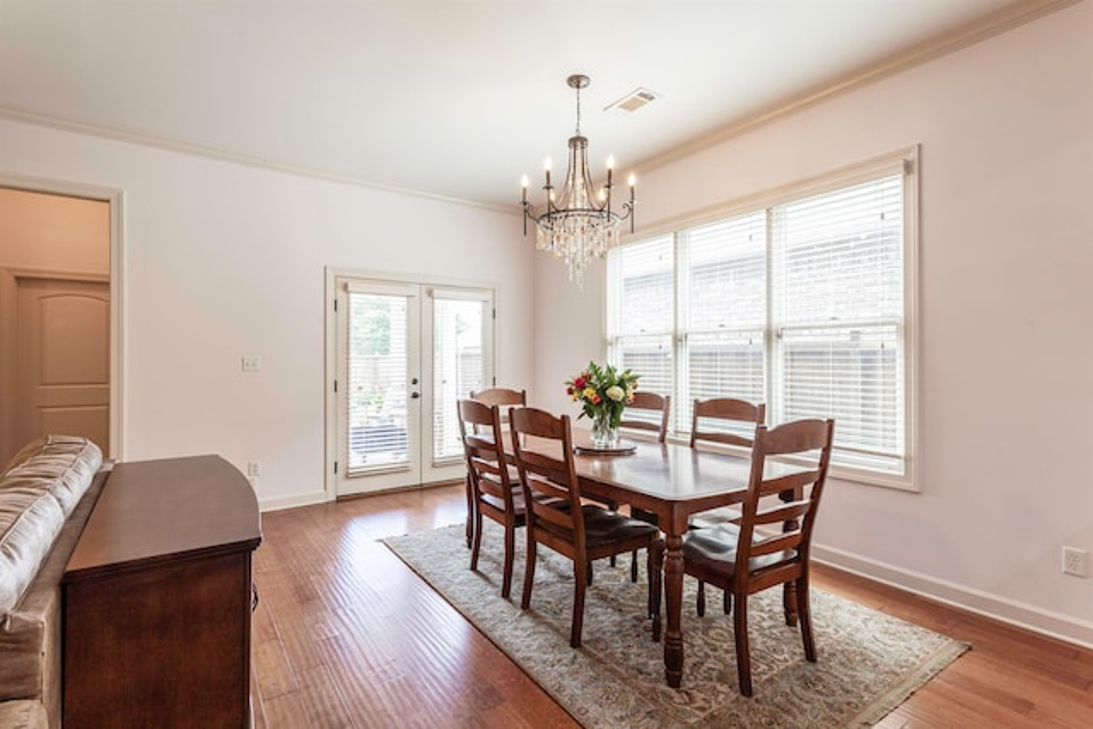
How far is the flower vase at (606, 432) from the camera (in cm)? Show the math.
Edge pixels: (606, 414), (606, 450)
Real size ≈ 18.7 cm
Size in pixels = 450 − 414 = 36 px
Focal length ≈ 540 px
Depth = focal length × real size ÷ size in pixels = 540 × 18.7 ÷ 36 = 280.5 cm
